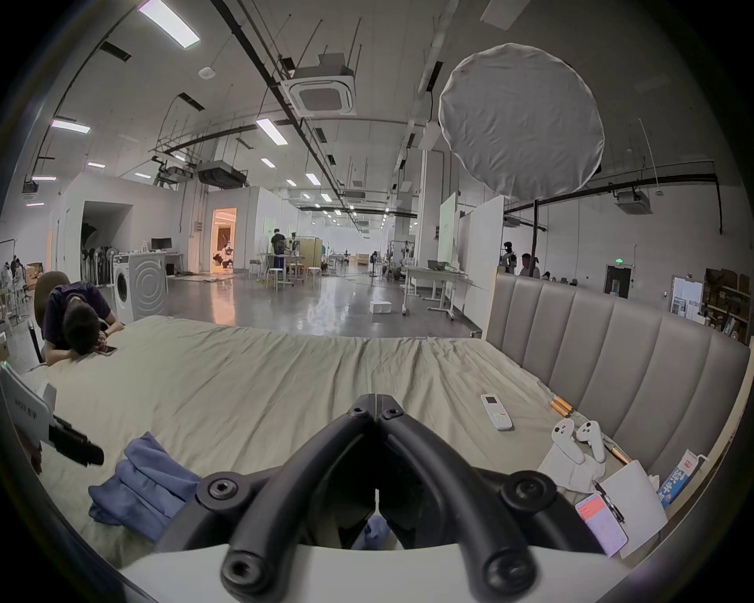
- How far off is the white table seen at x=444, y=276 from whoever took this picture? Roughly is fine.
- 337cm
